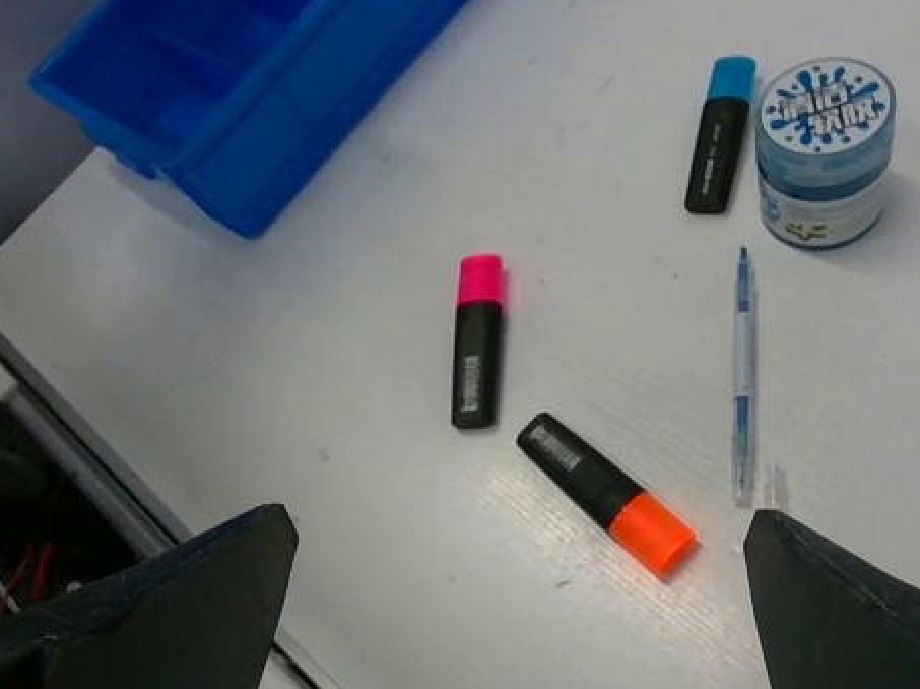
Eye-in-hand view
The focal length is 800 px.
How far apart sideways are the gripper tips and the blue pen located at [742, 442], and in what direction?
Answer: Probably 0.100 m to the right.
0.3 m forward along the gripper axis — would that still leave it short of the blue pen located at [742, 442]? Answer yes or no.
Answer: no
my fingertips and the orange-capped highlighter located at [624, 511]: how far apart?
Answer: The orange-capped highlighter located at [624, 511] is 0.231 m away.
How much do the fingers need to go left or right to get in line with the pink-capped highlighter located at [480, 297]?
Answer: It's 0.033 m to the left.
how far do the fingers have to go forward to get to the pink-capped highlighter located at [480, 297]
Answer: Close to 0.265 m.
